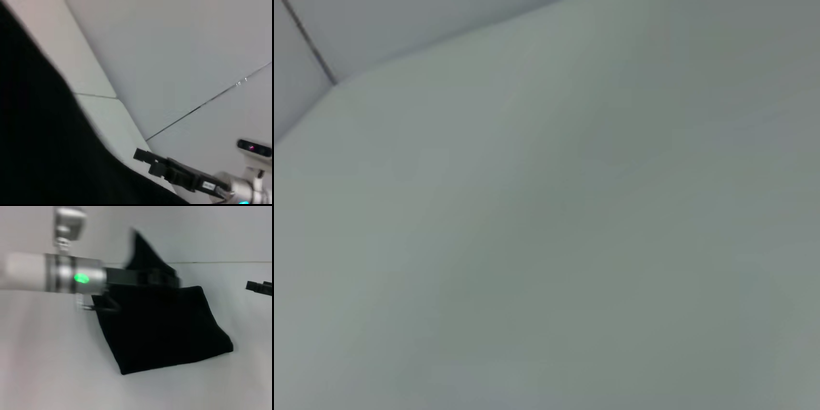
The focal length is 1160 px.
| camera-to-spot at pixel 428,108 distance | 101.1 centimeters |
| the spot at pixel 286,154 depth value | 110.4 centimeters |
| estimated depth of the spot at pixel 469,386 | 58.2 centimeters |
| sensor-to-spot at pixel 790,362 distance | 47.7 centimeters |
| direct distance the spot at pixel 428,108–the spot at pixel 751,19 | 31.4 centimeters |
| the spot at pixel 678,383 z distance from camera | 50.0 centimeters |
